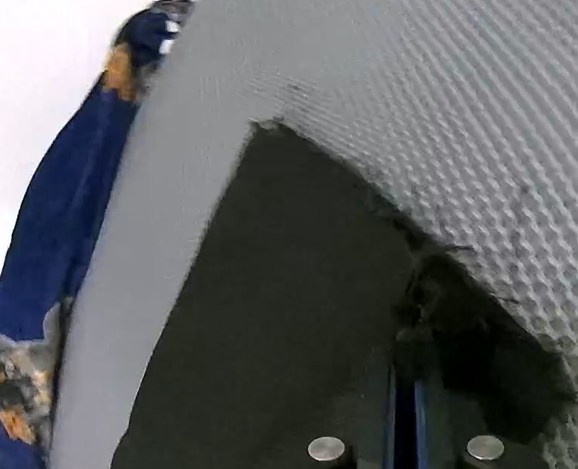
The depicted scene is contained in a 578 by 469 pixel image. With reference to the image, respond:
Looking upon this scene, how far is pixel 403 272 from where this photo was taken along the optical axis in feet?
0.478

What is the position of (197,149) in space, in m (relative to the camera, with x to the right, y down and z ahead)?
(-0.068, -0.060, 0.329)

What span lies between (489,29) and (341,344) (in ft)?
0.418

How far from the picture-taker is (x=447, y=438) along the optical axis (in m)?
0.075

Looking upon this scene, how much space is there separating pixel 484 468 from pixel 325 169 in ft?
0.471

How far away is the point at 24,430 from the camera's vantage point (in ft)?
2.031

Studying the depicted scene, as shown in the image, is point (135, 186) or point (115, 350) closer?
point (115, 350)

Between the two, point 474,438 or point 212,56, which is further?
point 212,56

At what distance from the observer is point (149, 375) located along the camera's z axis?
274 mm

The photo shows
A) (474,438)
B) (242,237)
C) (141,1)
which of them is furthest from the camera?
(141,1)

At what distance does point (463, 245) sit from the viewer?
0.455ft

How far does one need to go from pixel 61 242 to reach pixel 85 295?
0.071 m

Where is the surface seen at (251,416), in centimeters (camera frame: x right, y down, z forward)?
(-1.9, 7.8, 19.0)

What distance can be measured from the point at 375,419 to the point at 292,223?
0.122 meters

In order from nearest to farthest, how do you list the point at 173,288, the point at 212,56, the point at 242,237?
the point at 242,237 → the point at 173,288 → the point at 212,56

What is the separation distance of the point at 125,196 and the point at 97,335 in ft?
0.474

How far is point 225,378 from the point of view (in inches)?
8.24

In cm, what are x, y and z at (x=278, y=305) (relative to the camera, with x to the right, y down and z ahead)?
(-0.5, 2.9, 19.2)

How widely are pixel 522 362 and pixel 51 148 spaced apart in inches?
23.46

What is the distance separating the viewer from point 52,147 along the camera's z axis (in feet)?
1.787

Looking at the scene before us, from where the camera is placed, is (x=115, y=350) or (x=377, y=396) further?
(x=115, y=350)

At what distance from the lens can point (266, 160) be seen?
0.741 ft

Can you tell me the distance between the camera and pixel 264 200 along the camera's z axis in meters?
0.218
